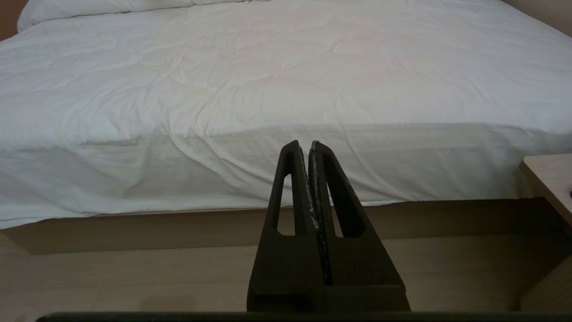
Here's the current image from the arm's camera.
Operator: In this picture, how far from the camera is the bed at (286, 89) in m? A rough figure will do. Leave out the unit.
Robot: 0.68
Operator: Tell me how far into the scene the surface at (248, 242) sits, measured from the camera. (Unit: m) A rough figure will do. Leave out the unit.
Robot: 1.02
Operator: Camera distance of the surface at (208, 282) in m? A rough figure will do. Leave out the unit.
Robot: 0.95
